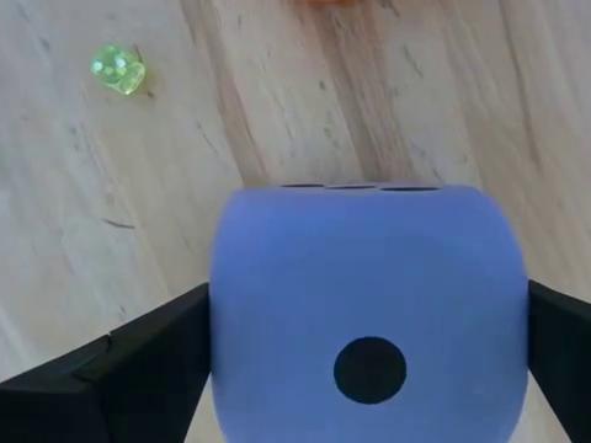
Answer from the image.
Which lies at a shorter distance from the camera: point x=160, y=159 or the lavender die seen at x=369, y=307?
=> the lavender die seen at x=369, y=307
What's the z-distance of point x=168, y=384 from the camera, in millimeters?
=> Estimated at 81 mm.
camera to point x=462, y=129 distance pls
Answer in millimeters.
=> Looks like 130 mm.
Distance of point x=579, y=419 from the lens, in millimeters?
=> Looks like 76 mm.
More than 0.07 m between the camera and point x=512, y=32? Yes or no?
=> yes
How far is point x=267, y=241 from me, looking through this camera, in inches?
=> Estimated at 3.5 in.
